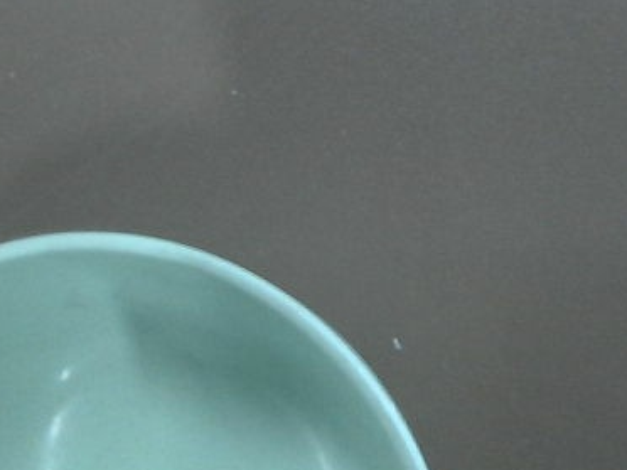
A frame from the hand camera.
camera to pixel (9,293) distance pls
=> 17.9 centimetres
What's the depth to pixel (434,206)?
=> 18.5 centimetres
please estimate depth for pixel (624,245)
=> 17.7 centimetres
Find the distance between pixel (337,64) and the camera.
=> 18.8 centimetres
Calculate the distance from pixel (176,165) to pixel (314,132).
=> 3.6 centimetres
